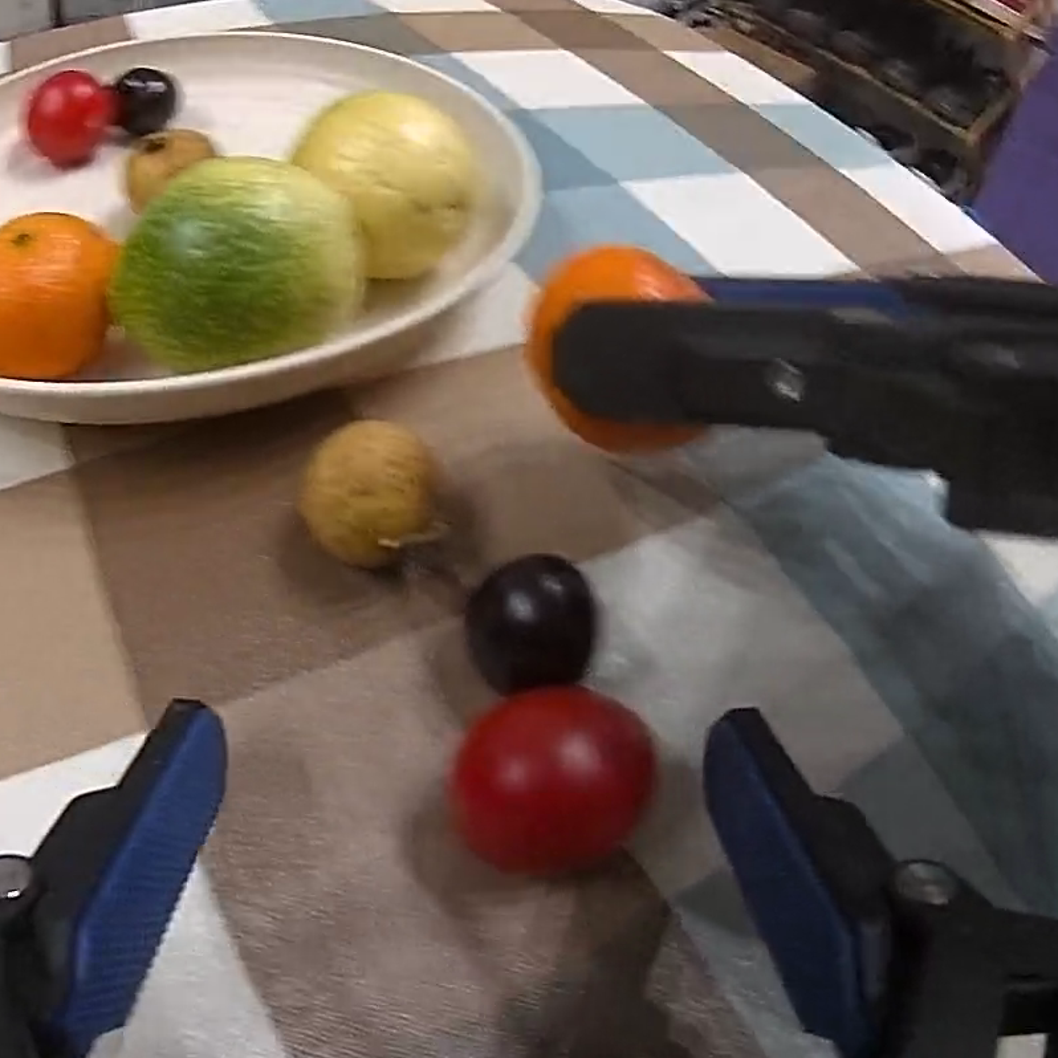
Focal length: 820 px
Operator: In standard pixel coordinates, does the mandarin at pixel (31, 313) have a larger x-coordinate than the green fruit at pixel (236, 283)?
Robot: no
Operator: Which side border of the image, left or right, has less space between it and the tan fruit at pixel (369, 492)?
Robot: left
Operator: After rotating the picture half a turn, is the dark plum on the left or right of the tan fruit at pixel (369, 492)?
Robot: left
Operator: Which side edge, right or left, would the green fruit at pixel (236, 283) leave the frame through if it took the longest horizontal path out?
Robot: right
Operator: If the dark plum were turned to face toward the mandarin at pixel (31, 313), which way would it face in the image, right or left?
Robot: left
